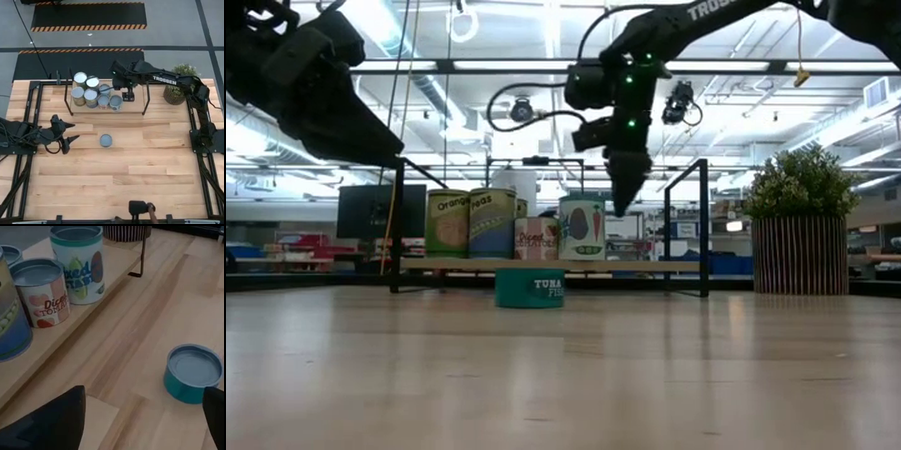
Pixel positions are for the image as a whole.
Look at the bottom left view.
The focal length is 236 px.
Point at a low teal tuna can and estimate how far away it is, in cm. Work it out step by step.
Position in the image: (193, 373)
Opposite edges: (185, 402), (199, 345)
Apparent size = sqrt((199 - 185)**2 + (402 - 345)**2) = 59 px
Physical size ~ 7.4 cm
Distance = focal length * physical size / apparent size = 236 * 7.4 / 59 = 29.6 cm
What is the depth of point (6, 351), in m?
0.252
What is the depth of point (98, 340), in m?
0.344
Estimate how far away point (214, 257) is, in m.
0.534
